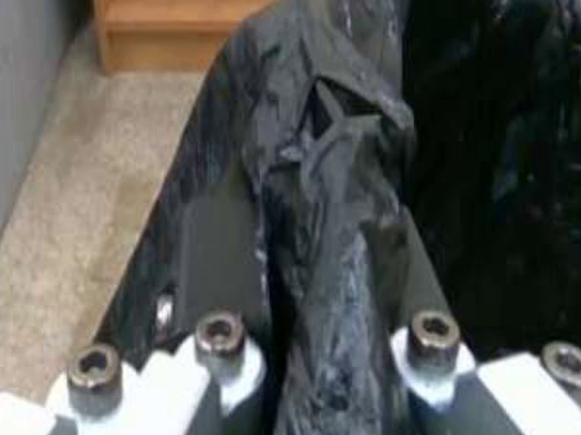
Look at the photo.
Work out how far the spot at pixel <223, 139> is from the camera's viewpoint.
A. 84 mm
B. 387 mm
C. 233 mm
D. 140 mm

D. 140 mm

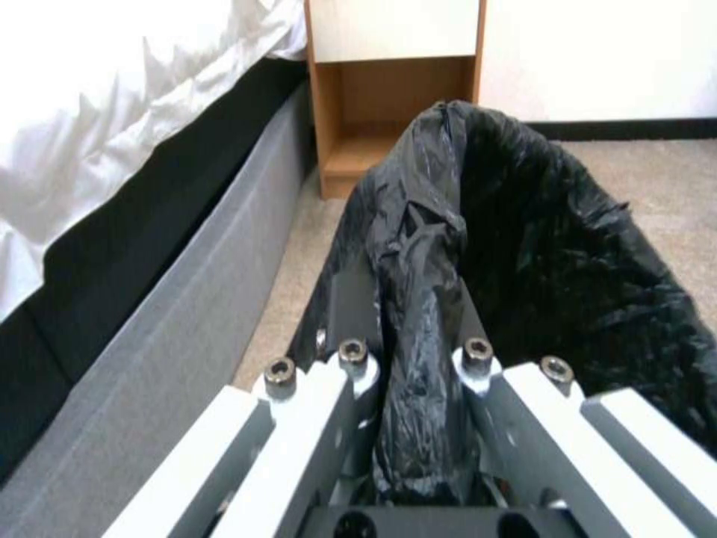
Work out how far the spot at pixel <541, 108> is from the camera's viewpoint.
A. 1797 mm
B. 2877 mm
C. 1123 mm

C. 1123 mm

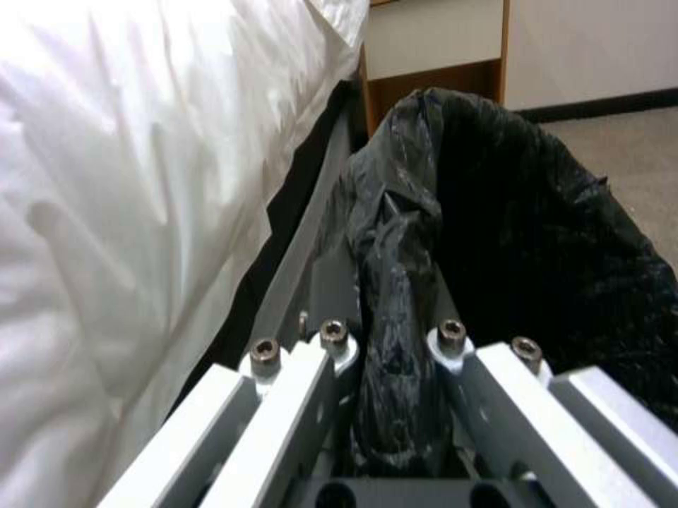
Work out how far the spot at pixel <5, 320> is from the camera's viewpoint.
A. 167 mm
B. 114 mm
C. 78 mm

A. 167 mm

